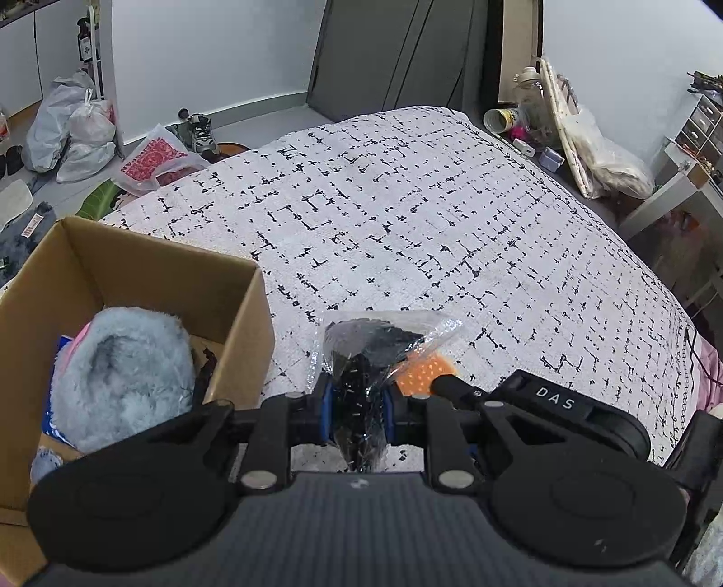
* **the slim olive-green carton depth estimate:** not in this picture
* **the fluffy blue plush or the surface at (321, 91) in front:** the fluffy blue plush
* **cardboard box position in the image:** (149, 276)
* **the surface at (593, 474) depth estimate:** 5.1 cm
